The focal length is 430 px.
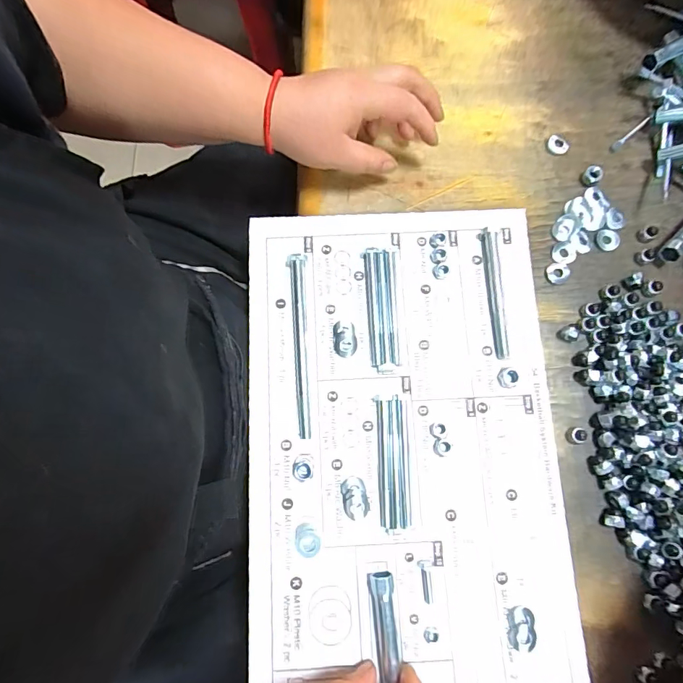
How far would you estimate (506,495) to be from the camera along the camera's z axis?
0.337 meters

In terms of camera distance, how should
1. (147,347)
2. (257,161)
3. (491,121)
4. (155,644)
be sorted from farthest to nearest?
(257,161)
(491,121)
(155,644)
(147,347)

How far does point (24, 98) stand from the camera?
0.583 ft

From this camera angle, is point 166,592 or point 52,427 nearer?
point 52,427

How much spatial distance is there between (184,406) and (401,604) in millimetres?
221

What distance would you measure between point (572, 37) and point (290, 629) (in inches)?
23.08

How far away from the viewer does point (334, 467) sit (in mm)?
340

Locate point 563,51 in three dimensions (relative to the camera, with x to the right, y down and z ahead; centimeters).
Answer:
(21.7, -28.4, 42.4)

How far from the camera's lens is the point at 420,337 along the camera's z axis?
0.363m

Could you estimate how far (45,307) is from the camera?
0.572 feet

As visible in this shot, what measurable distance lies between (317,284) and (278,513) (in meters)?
0.186

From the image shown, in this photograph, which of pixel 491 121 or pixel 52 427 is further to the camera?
pixel 491 121

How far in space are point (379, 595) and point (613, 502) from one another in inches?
7.59

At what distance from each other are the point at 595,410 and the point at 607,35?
376 mm

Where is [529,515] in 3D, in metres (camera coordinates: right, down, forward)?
(0.144, 0.134, 0.333)

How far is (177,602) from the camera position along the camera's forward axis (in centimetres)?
36.3

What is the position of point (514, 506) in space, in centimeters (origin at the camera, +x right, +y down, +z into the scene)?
(13.3, 12.7, 33.4)

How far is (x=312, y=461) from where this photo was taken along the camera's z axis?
1.119 feet

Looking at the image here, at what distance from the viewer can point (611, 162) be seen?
15.97 inches

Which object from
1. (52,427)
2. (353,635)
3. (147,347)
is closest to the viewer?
(52,427)

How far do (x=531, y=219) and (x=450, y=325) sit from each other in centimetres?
12.7

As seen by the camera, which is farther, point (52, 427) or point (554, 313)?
point (554, 313)

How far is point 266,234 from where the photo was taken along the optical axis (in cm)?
37.7
